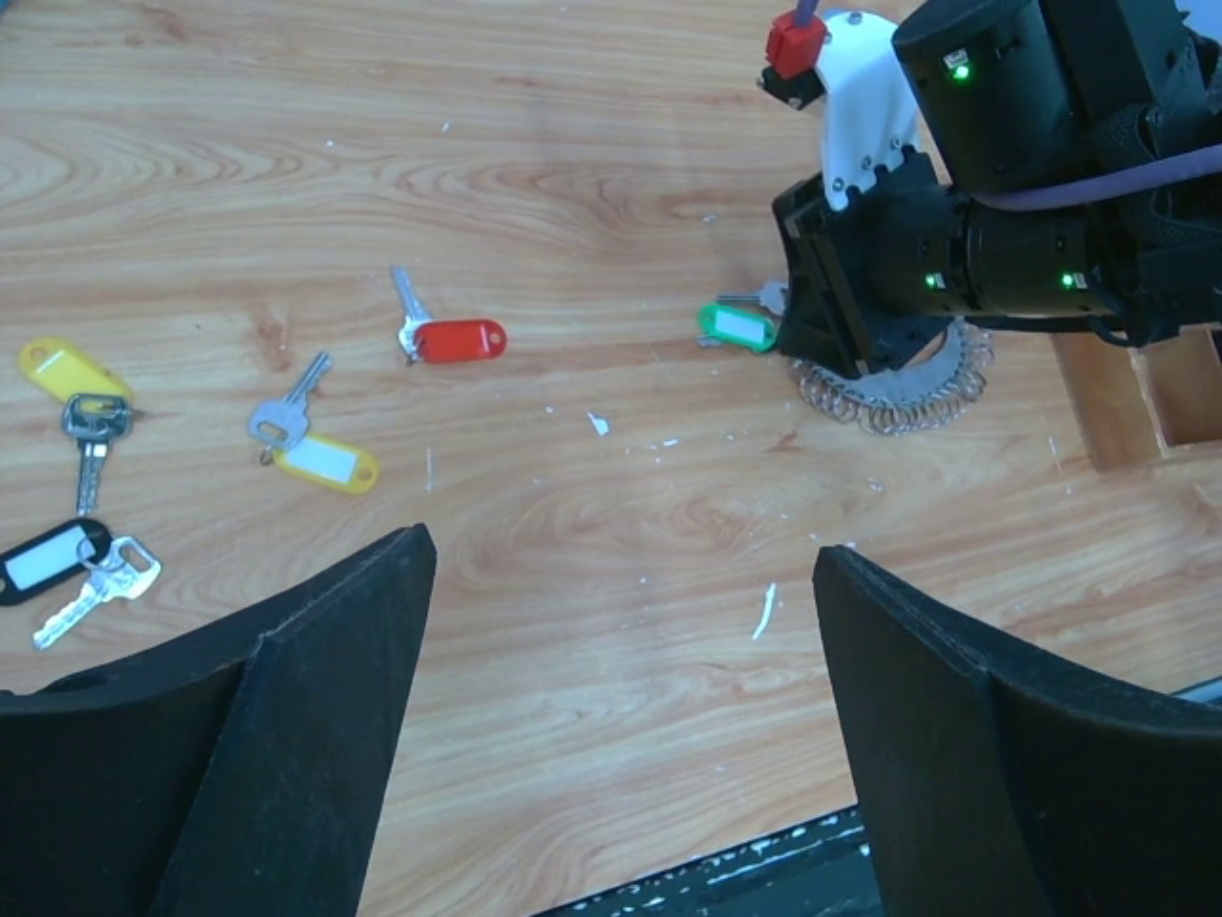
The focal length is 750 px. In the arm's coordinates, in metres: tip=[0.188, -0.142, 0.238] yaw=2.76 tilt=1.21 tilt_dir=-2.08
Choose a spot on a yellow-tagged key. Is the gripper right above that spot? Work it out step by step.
Yellow-tagged key: at (319, 459)
Where the gripper would land: (464, 642)
Gap right in the picture ≈ -0.075 m
Gap up in the picture ≈ 0.081 m
Picture right, in the arm's axes = (cos(yaw), sin(yaw)) = (cos(2.76), sin(2.76)) = (-0.928, 0.372)
Picture up, in the arm's axes = (-sin(yaw), cos(yaw)) = (-0.372, -0.928)
Move = gap right · picture right + gap up · picture up = -0.075 · (-0.928, 0.372) + 0.081 · (-0.372, -0.928) = (0.039, -0.103) m
New position = tip + move = (0.188, -0.142) + (0.039, -0.103) = (0.227, -0.245) m
Length of the move = √(0.039² + (-0.103)²) = 0.110 m
Lined up (within 0.02 m)? 0.110 ≥ 0.02, so no
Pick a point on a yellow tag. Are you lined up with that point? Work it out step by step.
Yellow tag: at (52, 363)
Where the gripper would land: (464, 642)
Gap right in the picture ≈ -0.191 m
Gap up in the picture ≈ 0.109 m
Picture right, in the arm's axes = (cos(yaw), sin(yaw)) = (cos(2.76), sin(2.76)) = (-0.928, 0.372)
Picture up, in the arm's axes = (-sin(yaw), cos(yaw)) = (-0.372, -0.928)
Move = gap right · picture right + gap up · picture up = -0.191 · (-0.928, 0.372) + 0.109 · (-0.372, -0.928) = (0.137, -0.172) m
New position = tip + move = (0.188, -0.142) + (0.137, -0.172) = (0.325, -0.314) m
Length of the move = √(0.137² + (-0.172)²) = 0.220 m
Lined up (within 0.02 m)? 0.220 ≥ 0.02, so no
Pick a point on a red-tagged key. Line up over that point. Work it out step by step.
Red-tagged key: at (478, 339)
Where the gripper would land: (464, 642)
Gap right in the picture ≈ -0.008 m
Gap up in the picture ≈ 0.154 m
Picture right, in the arm's axes = (cos(yaw), sin(yaw)) = (cos(2.76), sin(2.76)) = (-0.928, 0.372)
Picture up, in the arm's axes = (-sin(yaw), cos(yaw)) = (-0.372, -0.928)
Move = gap right · picture right + gap up · picture up = -0.008 · (-0.928, 0.372) + 0.154 · (-0.372, -0.928) = (-0.050, -0.146) m
New position = tip + move = (0.188, -0.142) + (-0.050, -0.146) = (0.138, -0.288) m
Length of the move = √((-0.050)² + (-0.146)²) = 0.154 m
Lined up to begin with (within 0.02 m)? 0.154 ≥ 0.02, so no
